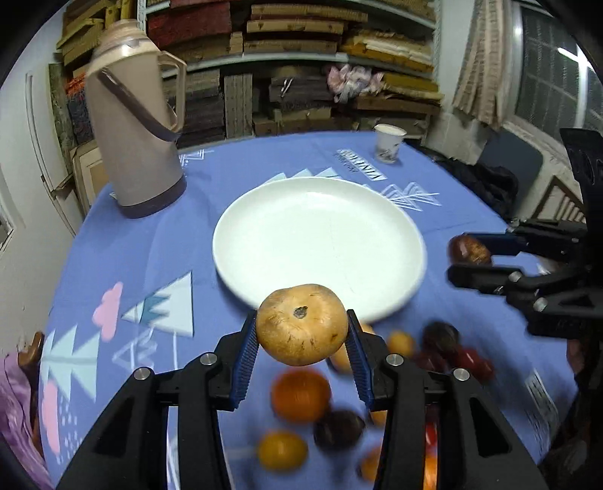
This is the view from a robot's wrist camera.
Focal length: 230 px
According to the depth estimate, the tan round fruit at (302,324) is 3.8 in from the camera.
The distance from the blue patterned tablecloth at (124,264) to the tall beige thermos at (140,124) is 8.6 in.
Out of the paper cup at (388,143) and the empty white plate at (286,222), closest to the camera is the empty white plate.
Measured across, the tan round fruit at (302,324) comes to 1.7 in.
